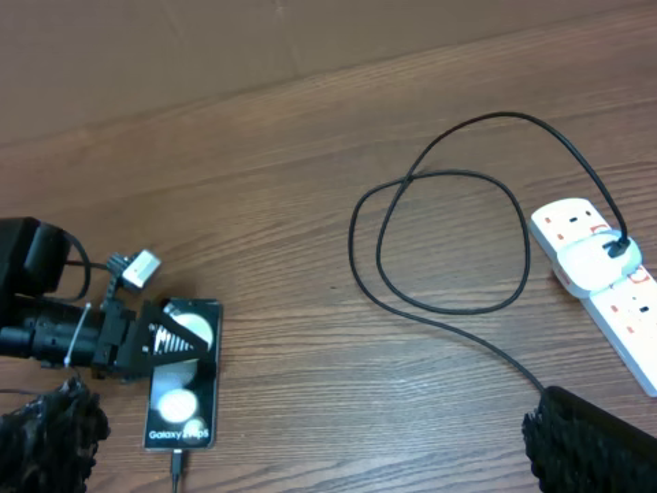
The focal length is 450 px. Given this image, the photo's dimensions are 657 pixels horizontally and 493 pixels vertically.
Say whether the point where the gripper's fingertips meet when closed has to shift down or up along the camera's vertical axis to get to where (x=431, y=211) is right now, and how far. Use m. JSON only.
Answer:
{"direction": "up", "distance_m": 0.076}

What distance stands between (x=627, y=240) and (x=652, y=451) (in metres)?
0.39

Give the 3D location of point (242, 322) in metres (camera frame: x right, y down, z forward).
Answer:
(-0.101, 0.089, 0.523)

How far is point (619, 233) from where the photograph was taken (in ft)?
1.38

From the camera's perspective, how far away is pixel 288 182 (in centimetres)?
60.1

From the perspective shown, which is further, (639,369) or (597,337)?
(597,337)

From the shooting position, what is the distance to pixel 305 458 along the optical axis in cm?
44.3

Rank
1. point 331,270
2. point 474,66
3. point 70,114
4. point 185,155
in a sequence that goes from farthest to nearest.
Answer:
1. point 70,114
2. point 185,155
3. point 474,66
4. point 331,270

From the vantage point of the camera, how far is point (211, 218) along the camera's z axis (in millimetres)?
603

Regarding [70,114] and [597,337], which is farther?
[70,114]

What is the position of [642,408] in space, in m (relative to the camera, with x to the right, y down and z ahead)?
(0.282, 0.146, 0.401)

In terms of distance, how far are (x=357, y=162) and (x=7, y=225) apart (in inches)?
15.61

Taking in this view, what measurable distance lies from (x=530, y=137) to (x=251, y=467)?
498 millimetres

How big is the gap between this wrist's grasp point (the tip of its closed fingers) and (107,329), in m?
0.38

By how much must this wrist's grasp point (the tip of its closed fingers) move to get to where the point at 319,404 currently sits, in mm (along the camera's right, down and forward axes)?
(-8, 130, 368)

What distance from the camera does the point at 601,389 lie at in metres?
0.41

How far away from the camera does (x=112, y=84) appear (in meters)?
0.68

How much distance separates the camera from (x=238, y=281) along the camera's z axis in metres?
0.55

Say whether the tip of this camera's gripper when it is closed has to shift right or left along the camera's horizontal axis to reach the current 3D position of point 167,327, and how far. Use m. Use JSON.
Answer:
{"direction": "left", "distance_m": 0.154}

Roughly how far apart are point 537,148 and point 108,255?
580mm

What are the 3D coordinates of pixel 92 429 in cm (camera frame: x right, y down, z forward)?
(-4.9, 3.8, 9.1)

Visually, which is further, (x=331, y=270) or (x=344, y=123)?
(x=344, y=123)

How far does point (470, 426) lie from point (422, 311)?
0.12 meters

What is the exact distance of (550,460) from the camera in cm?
9.0

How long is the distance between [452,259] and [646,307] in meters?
0.18

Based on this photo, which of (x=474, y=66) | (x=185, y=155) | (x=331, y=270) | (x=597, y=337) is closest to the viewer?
(x=597, y=337)

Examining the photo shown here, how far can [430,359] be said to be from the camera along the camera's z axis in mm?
459
